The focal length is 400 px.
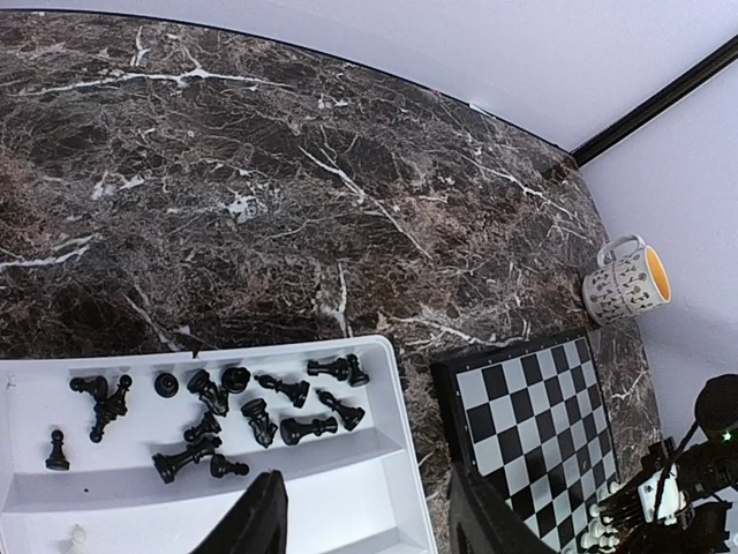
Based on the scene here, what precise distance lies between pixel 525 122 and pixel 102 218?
71.4 centimetres

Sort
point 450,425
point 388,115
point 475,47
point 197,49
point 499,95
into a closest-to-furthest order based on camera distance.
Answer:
point 450,425
point 197,49
point 388,115
point 475,47
point 499,95

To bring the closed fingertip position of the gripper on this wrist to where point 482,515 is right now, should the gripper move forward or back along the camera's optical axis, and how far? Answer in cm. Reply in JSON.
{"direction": "back", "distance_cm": 2.5}

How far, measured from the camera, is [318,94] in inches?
16.09

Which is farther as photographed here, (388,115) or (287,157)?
(388,115)

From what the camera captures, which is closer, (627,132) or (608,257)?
(608,257)

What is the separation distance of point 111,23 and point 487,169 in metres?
0.51

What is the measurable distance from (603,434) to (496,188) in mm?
361

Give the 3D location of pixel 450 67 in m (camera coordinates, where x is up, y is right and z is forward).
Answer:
(0.318, 0.137, 0.530)

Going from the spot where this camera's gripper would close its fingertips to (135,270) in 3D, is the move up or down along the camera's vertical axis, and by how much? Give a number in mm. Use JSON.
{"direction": "up", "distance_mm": 60}

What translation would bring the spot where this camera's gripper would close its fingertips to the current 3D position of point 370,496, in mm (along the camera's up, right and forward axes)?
(-108, 6, 171)

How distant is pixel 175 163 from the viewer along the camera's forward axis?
11.48 inches

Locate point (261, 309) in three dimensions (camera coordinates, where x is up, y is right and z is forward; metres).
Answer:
(-0.023, -0.072, 0.285)

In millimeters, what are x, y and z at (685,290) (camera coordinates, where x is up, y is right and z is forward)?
(-23, 639, 592)

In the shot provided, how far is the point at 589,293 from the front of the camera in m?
0.52

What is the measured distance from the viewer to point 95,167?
0.25 metres

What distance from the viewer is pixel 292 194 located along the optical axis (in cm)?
33.9

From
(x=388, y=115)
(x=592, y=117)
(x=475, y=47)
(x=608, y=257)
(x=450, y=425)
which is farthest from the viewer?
(x=592, y=117)

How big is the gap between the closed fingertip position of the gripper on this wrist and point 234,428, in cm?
17.4

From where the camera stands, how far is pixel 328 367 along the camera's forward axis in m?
0.28

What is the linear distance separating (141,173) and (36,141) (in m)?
0.10

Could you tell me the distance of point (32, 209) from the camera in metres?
0.22

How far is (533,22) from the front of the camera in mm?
456

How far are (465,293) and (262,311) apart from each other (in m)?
0.21

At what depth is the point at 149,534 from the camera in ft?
0.60

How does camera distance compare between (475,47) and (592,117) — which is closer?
(475,47)

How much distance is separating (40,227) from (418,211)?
0.35m
